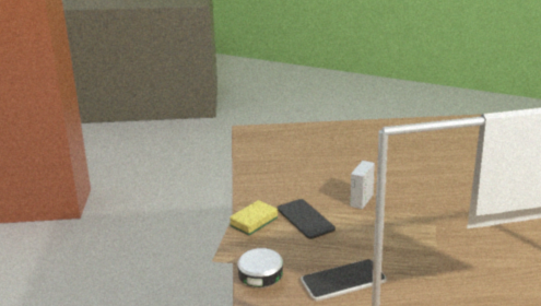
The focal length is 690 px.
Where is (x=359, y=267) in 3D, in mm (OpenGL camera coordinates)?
(171, -220, -1333)

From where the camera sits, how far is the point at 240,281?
1.316 meters

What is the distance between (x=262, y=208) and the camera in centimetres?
150.5

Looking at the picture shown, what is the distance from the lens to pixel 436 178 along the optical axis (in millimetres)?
1646

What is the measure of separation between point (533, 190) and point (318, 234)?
0.514 m

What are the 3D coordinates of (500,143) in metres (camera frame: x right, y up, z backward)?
(0.337, 0.013, -0.993)

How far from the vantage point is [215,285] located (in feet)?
9.261

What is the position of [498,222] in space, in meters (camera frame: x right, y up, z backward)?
(0.366, -0.112, -1.087)

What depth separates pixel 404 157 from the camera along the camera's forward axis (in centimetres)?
174.6

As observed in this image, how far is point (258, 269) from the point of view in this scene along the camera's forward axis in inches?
51.02

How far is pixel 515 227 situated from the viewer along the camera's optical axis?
1.447 meters

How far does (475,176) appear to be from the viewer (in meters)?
1.036

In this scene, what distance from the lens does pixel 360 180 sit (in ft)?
4.936
